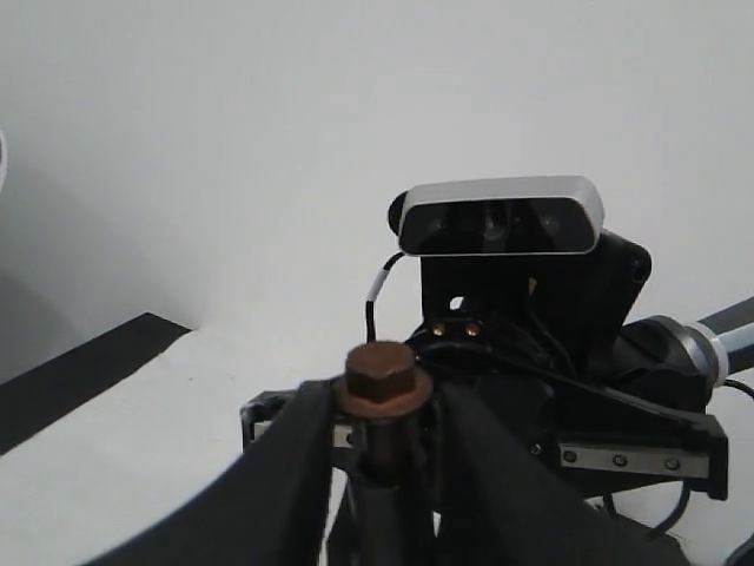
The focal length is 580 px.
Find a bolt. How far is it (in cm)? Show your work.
Location: (381, 374)
Opposite edges: (345, 372), (414, 372)
Size in pixels = 414 - 345 = 69 px
Real size: about 1.3 cm
Distance = focal length * real size / size in pixels = 580 * 1.3 / 69 = 10.9 cm
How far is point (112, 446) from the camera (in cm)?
54.1
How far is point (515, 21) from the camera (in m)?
0.558
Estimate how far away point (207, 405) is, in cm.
65.0
